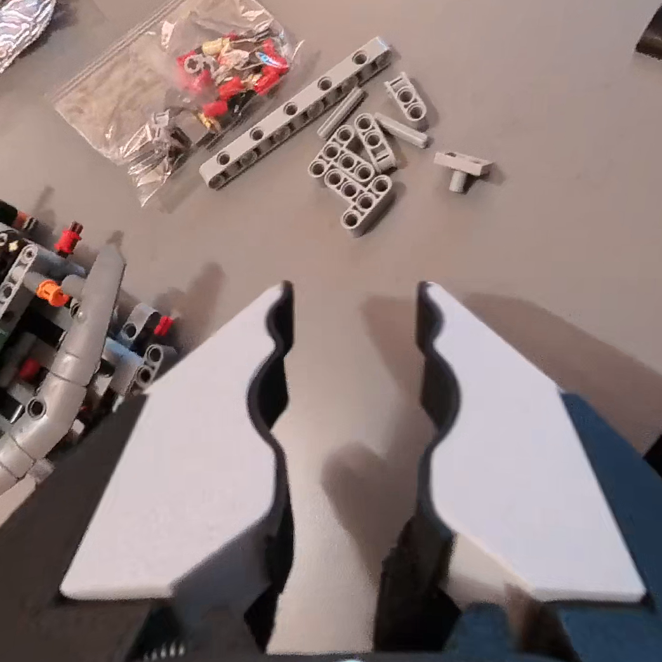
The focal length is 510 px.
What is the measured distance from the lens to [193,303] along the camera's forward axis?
0.202 meters

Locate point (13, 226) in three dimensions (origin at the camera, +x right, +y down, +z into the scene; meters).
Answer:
(-0.134, -0.043, 0.224)

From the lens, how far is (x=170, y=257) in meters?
0.210

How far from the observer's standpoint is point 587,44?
17.8cm

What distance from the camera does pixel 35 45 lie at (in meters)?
0.260

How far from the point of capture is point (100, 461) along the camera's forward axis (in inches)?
3.20

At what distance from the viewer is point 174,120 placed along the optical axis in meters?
0.211

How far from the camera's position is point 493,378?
3.74 inches

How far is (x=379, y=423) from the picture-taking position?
0.170 meters

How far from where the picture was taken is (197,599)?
0.065m

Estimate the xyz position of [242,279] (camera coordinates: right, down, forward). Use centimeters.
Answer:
(-3.3, -1.9, 19.8)
